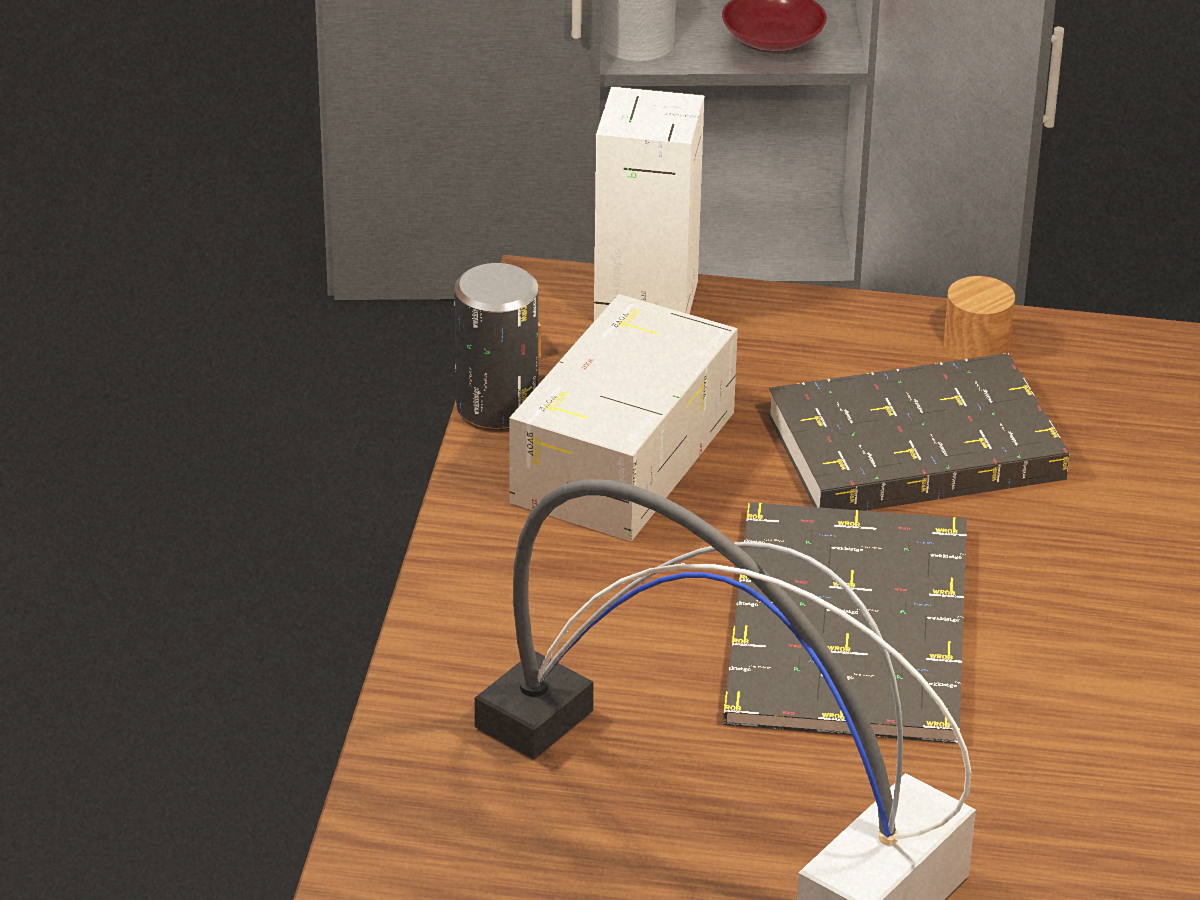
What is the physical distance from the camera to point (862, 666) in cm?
252.8

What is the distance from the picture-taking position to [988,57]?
382.2cm

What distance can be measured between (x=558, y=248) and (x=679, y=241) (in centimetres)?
135.8

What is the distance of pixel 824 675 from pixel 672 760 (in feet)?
0.707

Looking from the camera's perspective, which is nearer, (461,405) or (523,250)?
(461,405)

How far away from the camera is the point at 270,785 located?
352.8cm

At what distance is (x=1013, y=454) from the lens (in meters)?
2.713

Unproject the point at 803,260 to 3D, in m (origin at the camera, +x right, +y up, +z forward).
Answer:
(0.251, 0.234, 4.280)

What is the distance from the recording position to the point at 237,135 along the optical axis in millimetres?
4526

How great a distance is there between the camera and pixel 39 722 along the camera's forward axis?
3601 mm

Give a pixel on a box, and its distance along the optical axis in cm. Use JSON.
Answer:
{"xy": [624, 412], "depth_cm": 265.4}

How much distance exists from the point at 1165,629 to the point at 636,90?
0.635m

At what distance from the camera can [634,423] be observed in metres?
2.643

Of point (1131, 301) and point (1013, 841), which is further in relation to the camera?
point (1131, 301)

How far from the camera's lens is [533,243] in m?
4.180

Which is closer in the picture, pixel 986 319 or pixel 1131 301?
pixel 986 319

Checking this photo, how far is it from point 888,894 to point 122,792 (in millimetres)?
1420

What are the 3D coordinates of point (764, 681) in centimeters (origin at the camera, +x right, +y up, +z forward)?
(11.9, -16.8, 251.3)
